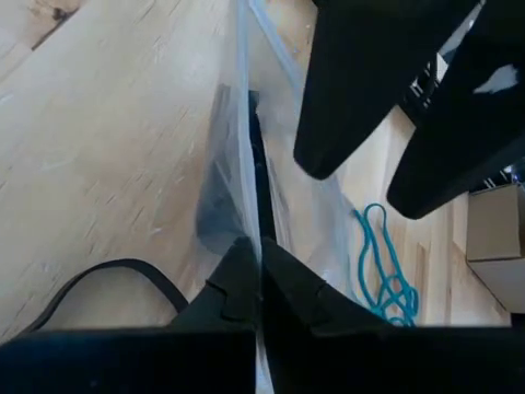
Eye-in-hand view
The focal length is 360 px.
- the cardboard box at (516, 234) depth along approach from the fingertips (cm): 23.1
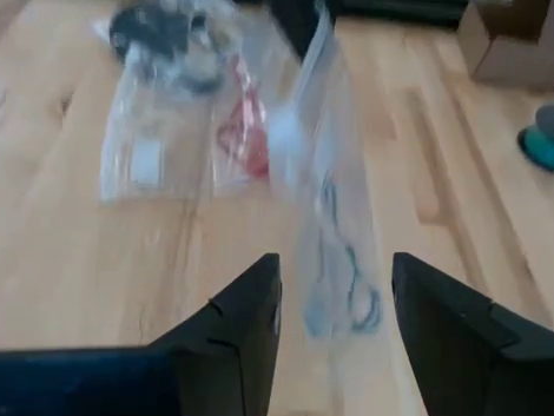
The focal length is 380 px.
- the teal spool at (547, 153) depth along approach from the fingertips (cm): 27.9
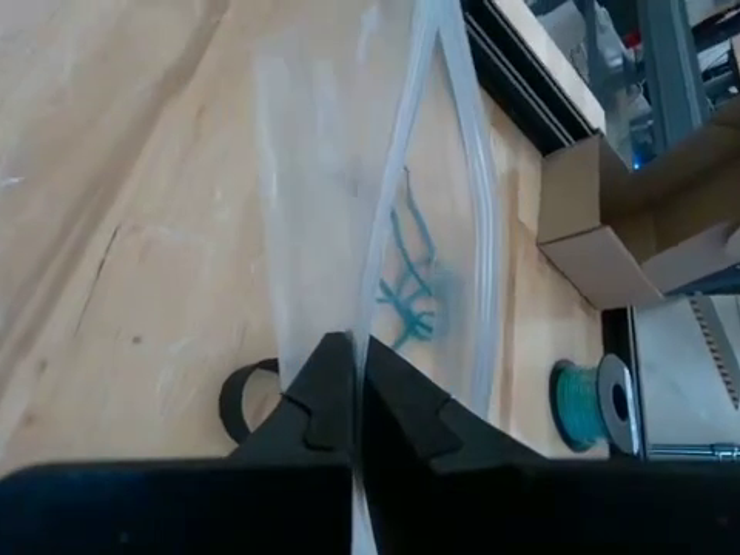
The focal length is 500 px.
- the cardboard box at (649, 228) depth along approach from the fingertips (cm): 33.2
